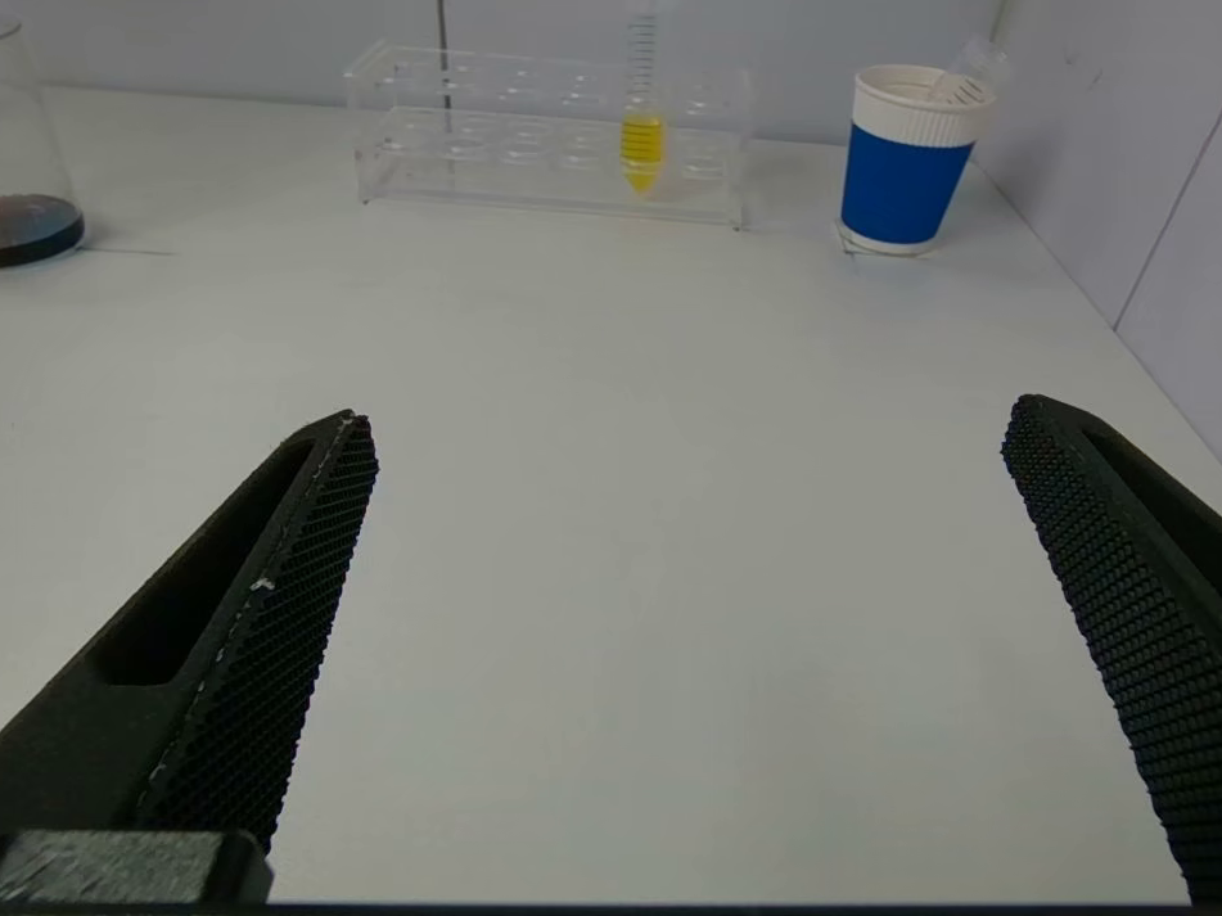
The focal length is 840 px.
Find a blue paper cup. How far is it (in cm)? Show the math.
Position in the image: (912, 136)
Edge pixels: (907, 253), (928, 67)
Size in pixels = √((928 − 907)² + (253 − 67)²) = 187 px
Actual size ≈ 11.0 cm
Depth = focal length × actual size ÷ size in pixels = 840 × 11.0 ÷ 187 = 49.4 cm
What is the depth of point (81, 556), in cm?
27.6
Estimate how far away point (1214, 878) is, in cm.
7.6
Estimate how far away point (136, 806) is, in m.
0.068
